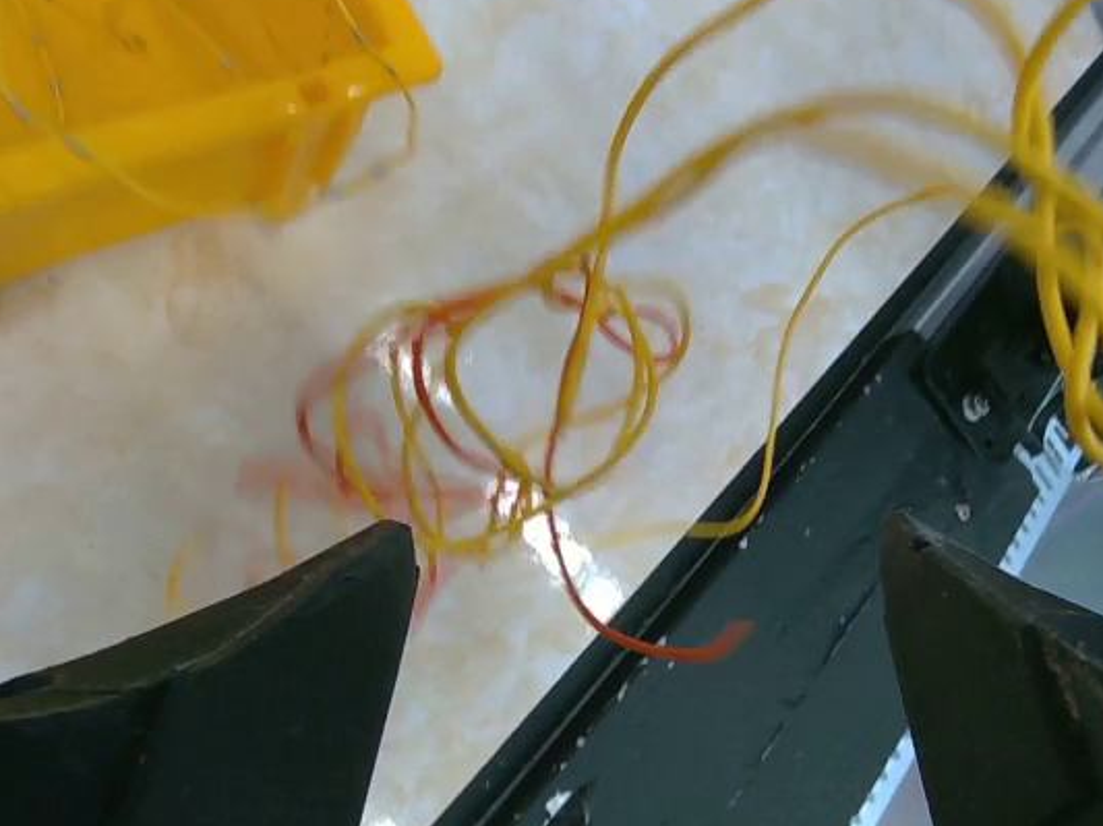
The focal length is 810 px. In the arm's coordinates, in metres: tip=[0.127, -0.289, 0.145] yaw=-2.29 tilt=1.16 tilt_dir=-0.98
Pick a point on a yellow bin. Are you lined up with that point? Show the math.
Yellow bin: pixel (164, 79)
Going straight down, the gripper lands at: (436, 571)
Error right in the image ≈ -0.095 m
Error up in the image ≈ 0.143 m
Image right, in the arm's axes = (cos(yaw), sin(yaw)) = (cos(-2.29), sin(-2.29)) = (-0.659, -0.752)
Image up, in the arm's axes = (-sin(yaw), cos(yaw)) = (0.752, -0.659)
Move = error right * image right + error up * image up = -0.095 * (-0.659, -0.752) + 0.143 * (0.752, -0.659) = (0.170, -0.023) m
New position = tip + move = (0.127, -0.289) + (0.170, -0.023) = (0.297, -0.312) m
Length of the move = sqrt(0.170^2 + (-0.023)^2) = 0.172 m
Lined up (within 0.02 m)? 0.172 >= 0.02, so no
